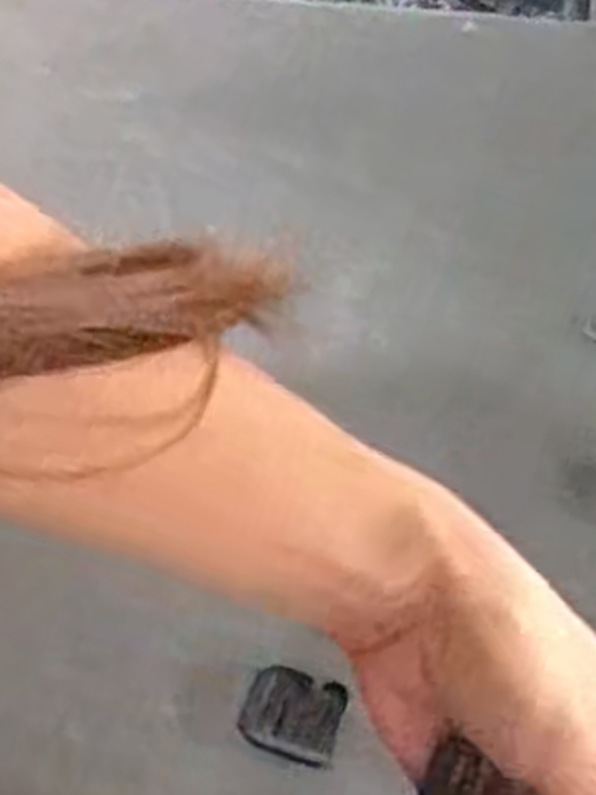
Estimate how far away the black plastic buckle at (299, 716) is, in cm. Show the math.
Edges: (243, 699), (340, 728)
Actual size: about 3.5 cm
Size in pixels = sqrt((340 - 243)^2 + (728 - 699)^2) = 101 px
Focal length: about 1210 px
Distance from the camera = focal length * actual size / size in pixels = 1210 * 3.5 / 101 = 41.9 cm
